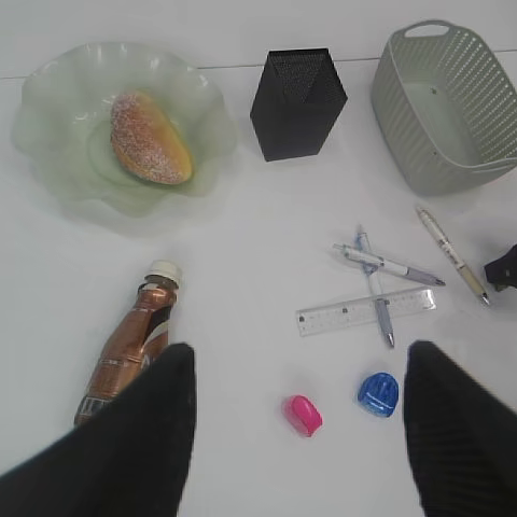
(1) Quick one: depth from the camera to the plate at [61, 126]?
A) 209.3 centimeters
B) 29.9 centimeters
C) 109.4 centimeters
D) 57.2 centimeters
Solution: D
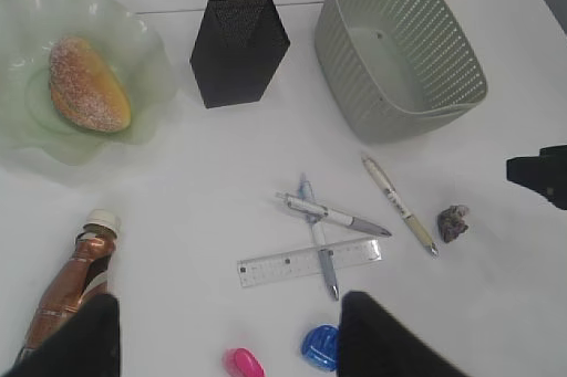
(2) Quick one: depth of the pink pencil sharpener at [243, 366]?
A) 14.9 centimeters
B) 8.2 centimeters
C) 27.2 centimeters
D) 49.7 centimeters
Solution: D
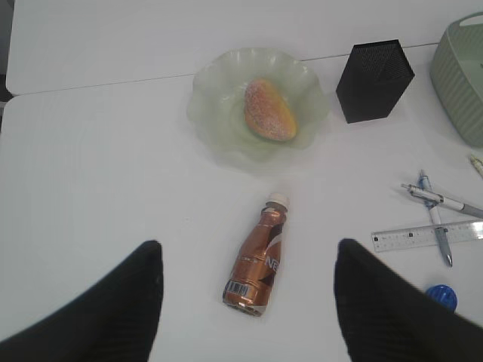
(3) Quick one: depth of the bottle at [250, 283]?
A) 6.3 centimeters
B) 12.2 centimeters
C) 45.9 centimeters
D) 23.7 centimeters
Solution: C
